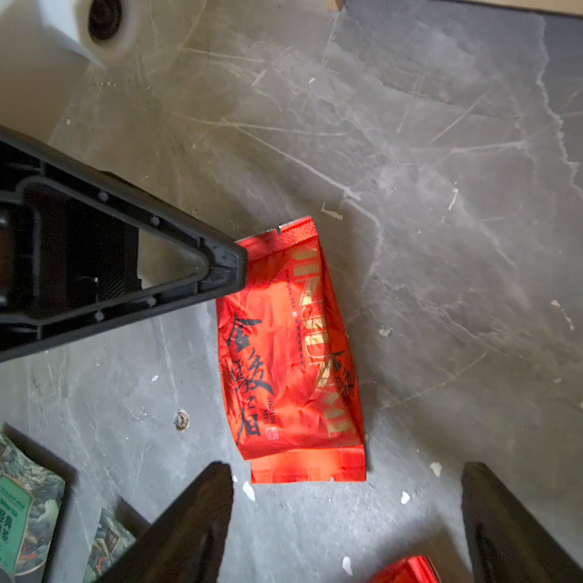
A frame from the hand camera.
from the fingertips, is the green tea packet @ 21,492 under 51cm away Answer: Yes
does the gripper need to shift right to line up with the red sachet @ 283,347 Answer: No
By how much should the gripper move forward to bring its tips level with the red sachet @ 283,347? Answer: The red sachet @ 283,347 is 4.9cm ahead.
